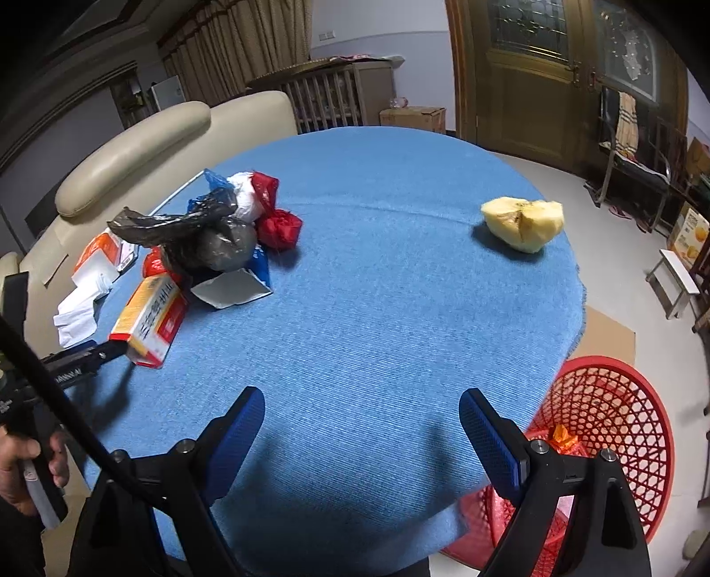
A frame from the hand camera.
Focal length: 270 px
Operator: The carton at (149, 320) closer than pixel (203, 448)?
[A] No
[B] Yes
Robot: A
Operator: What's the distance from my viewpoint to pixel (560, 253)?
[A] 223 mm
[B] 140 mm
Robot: A
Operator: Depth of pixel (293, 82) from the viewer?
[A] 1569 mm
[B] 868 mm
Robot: A
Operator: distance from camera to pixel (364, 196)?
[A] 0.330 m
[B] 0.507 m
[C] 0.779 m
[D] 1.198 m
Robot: A
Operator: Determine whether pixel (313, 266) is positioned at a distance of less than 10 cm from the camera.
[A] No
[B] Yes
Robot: A
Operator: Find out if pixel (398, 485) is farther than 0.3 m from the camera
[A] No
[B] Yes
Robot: A
